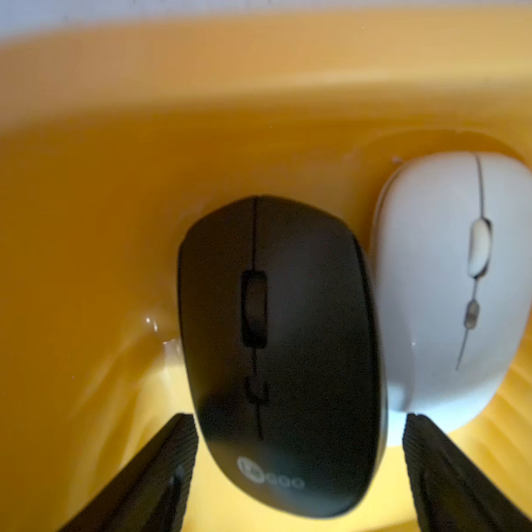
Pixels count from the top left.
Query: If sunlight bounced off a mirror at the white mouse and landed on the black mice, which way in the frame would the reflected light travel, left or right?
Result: left
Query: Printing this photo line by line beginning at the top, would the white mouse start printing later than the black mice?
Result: no
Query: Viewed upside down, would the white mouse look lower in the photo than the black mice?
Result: yes
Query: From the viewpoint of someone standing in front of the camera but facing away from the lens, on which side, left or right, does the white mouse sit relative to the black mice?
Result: right
